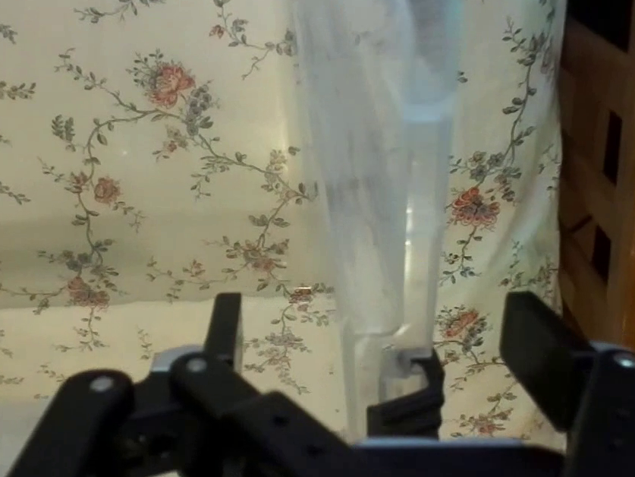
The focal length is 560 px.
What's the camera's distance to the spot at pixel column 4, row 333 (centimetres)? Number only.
53.9
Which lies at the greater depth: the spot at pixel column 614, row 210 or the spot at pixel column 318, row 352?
spot at pixel column 318, row 352
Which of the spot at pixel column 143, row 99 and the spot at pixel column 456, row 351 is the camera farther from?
spot at pixel column 456, row 351
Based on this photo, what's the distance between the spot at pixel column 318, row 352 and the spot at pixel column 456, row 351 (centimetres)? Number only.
13.3
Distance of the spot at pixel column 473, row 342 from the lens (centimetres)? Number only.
54.1
